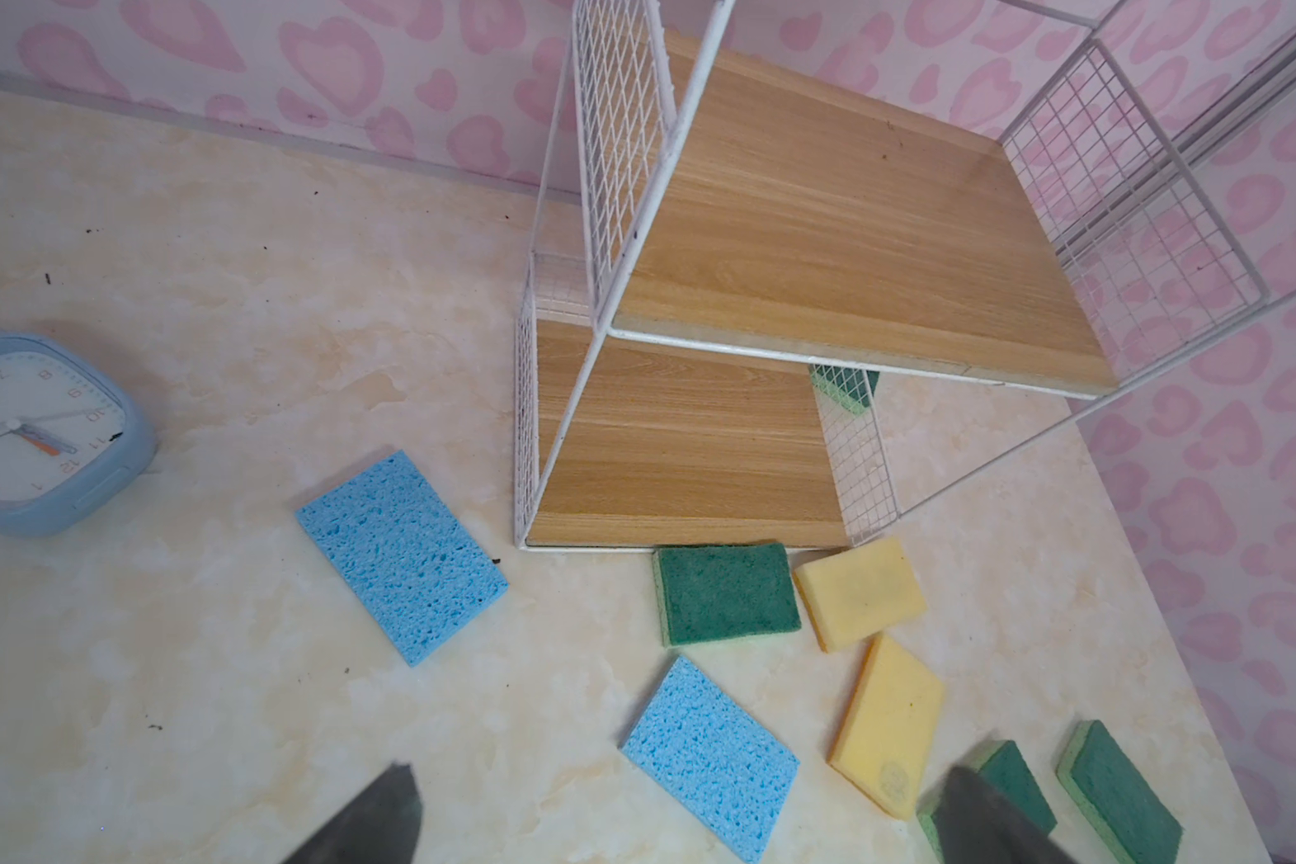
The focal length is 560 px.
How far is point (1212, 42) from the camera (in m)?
0.576
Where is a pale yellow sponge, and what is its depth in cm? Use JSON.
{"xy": [856, 587], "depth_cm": 48.6}
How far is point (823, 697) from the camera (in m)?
0.457
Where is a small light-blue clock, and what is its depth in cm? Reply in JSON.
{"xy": [26, 438], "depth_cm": 30.2}
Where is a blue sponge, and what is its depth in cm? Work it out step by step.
Pixel: (406, 555)
Opposite edges: (348, 480), (461, 627)
Apparent size = sqrt((461 - 348)^2 + (627 - 480)^2) = 185 px
Physical size ≈ 12.0 cm
Depth = focal length * physical size / apparent size = 560 * 12.0 / 185 = 36.3 cm
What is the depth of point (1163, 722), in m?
0.587
